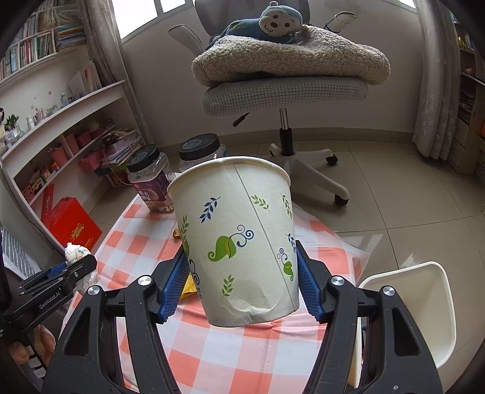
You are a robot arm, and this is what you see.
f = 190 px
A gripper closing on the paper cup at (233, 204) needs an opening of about 0.059 m.
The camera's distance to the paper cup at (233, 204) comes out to 0.087 m.
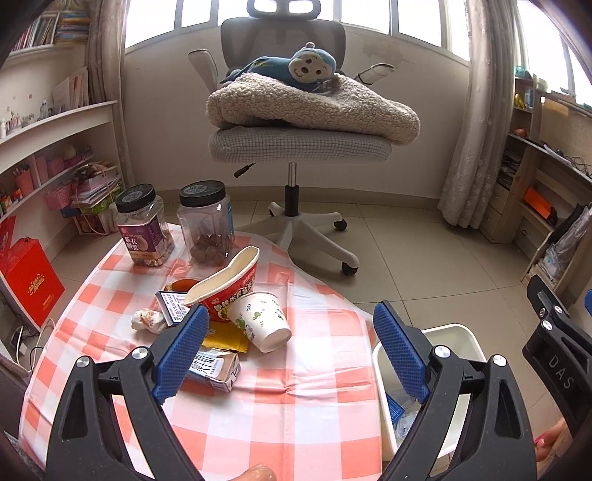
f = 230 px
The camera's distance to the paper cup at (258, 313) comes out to 0.312 m.
